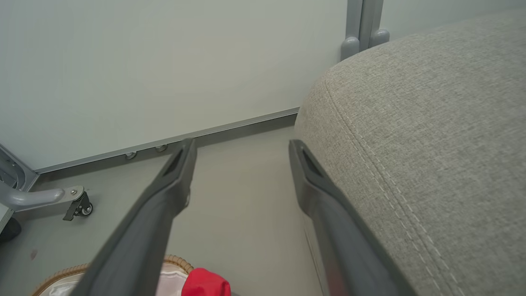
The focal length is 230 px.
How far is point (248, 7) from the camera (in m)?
0.441
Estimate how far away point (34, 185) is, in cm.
73.7
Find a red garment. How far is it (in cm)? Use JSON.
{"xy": [206, 284], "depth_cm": 26.6}
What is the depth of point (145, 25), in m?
0.447
